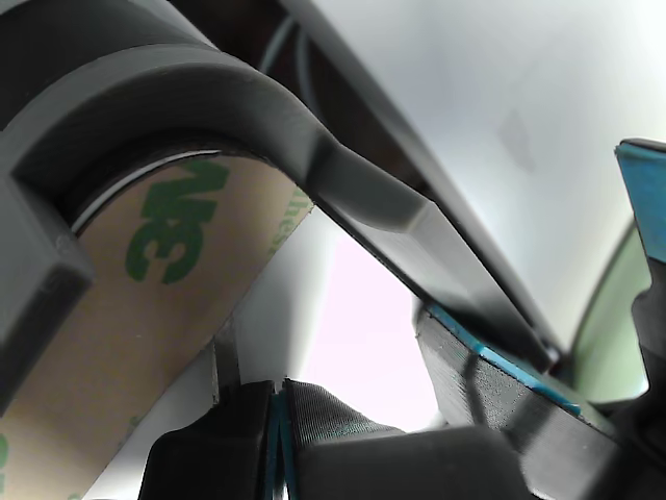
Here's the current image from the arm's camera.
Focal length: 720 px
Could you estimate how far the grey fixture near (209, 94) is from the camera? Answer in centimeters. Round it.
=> about 10 centimetres
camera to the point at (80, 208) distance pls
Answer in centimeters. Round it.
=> about 9 centimetres
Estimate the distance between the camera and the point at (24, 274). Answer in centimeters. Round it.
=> about 7 centimetres
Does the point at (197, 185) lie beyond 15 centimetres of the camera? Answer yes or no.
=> no
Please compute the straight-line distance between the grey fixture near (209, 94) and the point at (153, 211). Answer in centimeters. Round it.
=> about 2 centimetres
